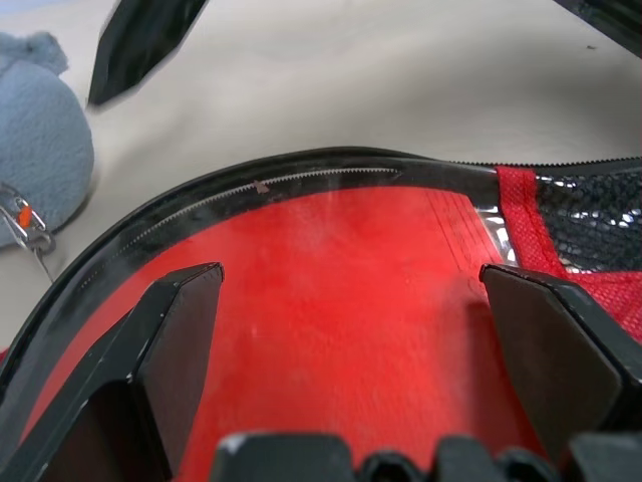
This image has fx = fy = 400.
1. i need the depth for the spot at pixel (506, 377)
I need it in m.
0.093 m.
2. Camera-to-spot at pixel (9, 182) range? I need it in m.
0.151 m.
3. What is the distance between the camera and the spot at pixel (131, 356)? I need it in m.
0.060 m.
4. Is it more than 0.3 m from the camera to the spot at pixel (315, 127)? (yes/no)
No.
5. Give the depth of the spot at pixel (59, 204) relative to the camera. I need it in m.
0.170 m.
